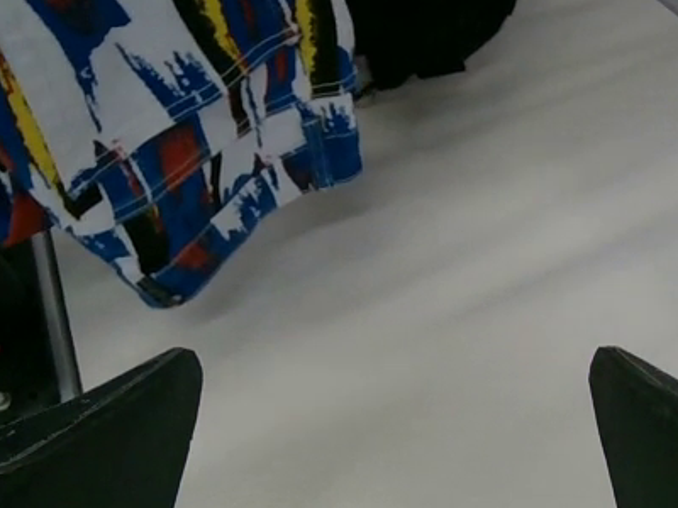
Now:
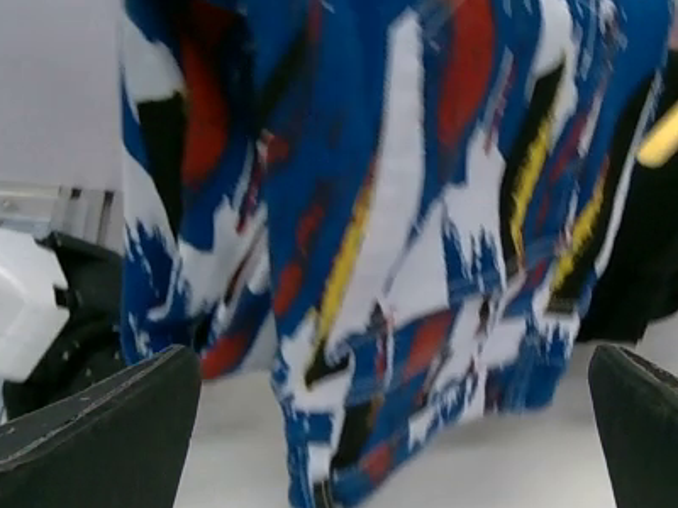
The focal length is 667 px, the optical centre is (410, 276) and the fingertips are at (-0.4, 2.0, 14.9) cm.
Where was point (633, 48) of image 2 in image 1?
out of view
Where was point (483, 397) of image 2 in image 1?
[290, 179]
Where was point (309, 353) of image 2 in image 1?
[55, 194]
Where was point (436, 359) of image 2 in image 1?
[206, 164]
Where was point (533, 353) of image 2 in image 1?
[318, 132]
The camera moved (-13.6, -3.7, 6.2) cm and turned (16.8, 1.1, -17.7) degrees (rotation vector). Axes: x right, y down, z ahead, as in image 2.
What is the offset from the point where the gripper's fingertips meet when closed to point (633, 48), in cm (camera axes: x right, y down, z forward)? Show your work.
In image 1: out of view, so can't triangulate
Estimated depth ≈ 28.9 cm
Right of the camera ≈ 9.8 cm
Down from the camera ≈ -10.0 cm
Offset = (right, down, depth) - fingertips = (9.8, -10.0, 28.9) - (-0.4, 2.0, 14.9) = (10.2, -12.0, 14.0) cm
Would closing now pinch that exact spot? no
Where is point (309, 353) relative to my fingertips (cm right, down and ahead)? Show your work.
In image 1: (55, 194)
Lens distortion: small
With the camera's turn undone = (55, 194) rotated by (-16.8, -1.1, 17.7) degrees = (56, 282)
Parallax in x = 56 - 309 = -253 px
Pixels from centre = 56 - 410 = -354 px
Depth = (focal length × move right - pixels from centre × move ahead) / parallax = (667 × (-13.6) - (-354) × 6.2) / (-253) = (-9071.2 - (-2194.8)) / (-253) = -6876.4 / (-253) = 27.2 cm
Right of the camera = (x - centre x) × depth / focal length = (309 - 410) × 27.2 / 667 = -4.1 cm
Down from the camera = (y - centre y) × depth / focal length = (353 - 276) × 27.2 / 667 = 3.1 cm
Offset = (right, down, depth) - fingertips = (-4.1, 3.1, 27.2) - (-0.4, 2.0, 14.9) = (-3.7, 1.1, 12.3) cm
Would closing now pinch that exact spot? no
